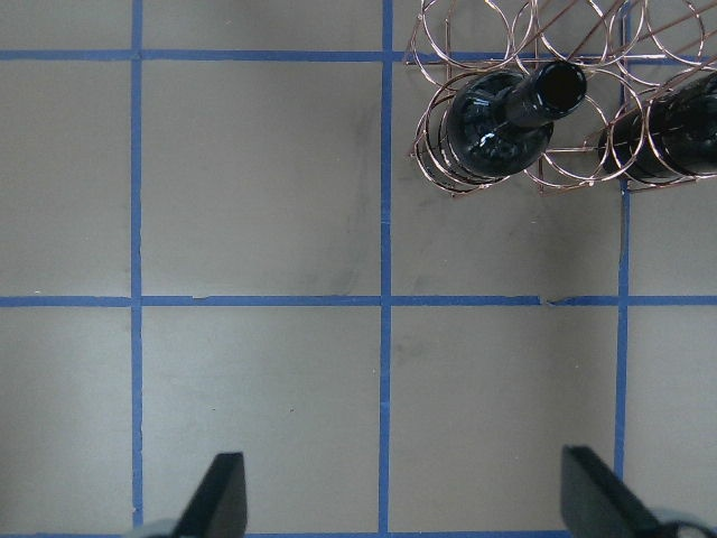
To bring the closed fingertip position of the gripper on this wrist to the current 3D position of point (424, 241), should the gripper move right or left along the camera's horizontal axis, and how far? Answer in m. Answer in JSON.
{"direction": "right", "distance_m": 0.047}

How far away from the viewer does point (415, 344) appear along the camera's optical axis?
0.51m

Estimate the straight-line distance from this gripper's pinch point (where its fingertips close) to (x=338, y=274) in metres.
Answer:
0.35

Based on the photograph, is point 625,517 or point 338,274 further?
point 338,274

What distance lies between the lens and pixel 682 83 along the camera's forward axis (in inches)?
20.01

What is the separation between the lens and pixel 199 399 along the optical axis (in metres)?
0.51

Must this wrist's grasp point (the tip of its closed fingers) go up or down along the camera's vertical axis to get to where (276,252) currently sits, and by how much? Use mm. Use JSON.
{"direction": "up", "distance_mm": 73}

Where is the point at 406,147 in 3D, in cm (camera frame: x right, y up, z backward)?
(4.0, 11.5, -50.4)

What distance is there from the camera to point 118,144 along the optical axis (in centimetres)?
49.7

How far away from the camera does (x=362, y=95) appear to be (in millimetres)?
501

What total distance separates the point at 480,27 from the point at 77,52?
387 millimetres

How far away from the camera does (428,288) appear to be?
0.51 m

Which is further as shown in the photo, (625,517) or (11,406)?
(11,406)

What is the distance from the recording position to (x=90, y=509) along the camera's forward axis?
510 mm

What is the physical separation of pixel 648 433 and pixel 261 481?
1.282 ft

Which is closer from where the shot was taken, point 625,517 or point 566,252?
point 625,517

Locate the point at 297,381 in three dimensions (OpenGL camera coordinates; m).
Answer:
(-0.067, -0.114, -0.510)

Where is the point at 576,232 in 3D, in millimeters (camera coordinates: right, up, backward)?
(208, 33, -511)

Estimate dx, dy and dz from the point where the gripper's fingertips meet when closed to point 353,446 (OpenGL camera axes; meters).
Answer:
(-0.022, -0.120, -0.354)

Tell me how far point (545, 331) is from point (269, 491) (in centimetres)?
31.6

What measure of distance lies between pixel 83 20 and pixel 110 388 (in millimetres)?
355

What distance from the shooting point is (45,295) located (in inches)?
19.74

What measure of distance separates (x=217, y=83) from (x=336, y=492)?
1.368ft

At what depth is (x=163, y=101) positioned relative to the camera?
497 mm

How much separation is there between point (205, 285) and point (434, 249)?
226 mm
